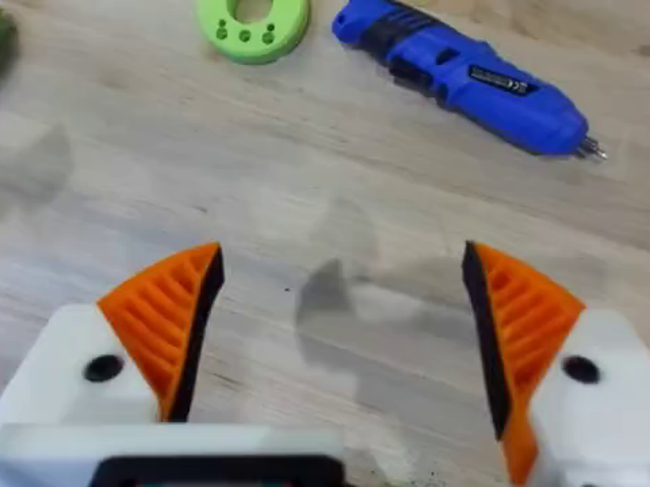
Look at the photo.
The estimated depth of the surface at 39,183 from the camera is 43 centimeters.
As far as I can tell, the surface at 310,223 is 40 centimeters from the camera.
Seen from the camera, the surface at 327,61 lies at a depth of 41 centimeters.
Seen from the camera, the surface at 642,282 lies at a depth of 37 centimeters.
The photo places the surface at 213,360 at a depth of 41 centimeters.
